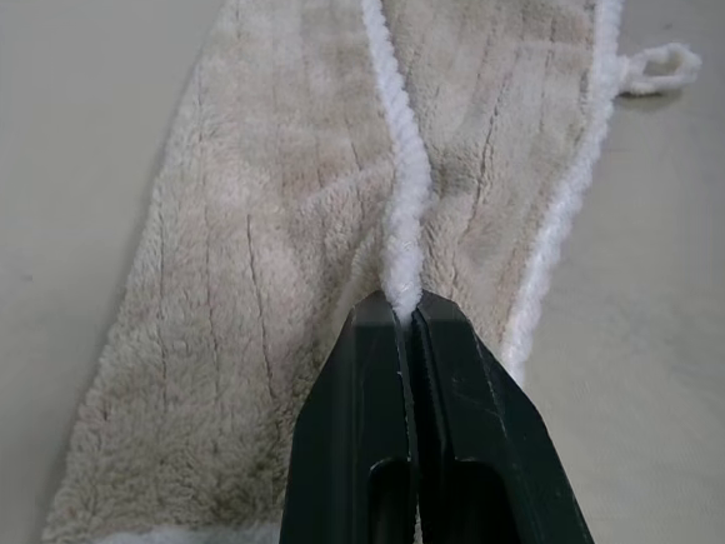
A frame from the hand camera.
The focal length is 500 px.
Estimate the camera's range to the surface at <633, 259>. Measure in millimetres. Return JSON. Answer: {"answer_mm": 135}
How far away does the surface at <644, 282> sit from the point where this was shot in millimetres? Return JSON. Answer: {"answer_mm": 133}
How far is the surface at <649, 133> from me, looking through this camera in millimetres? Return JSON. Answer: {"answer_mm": 153}
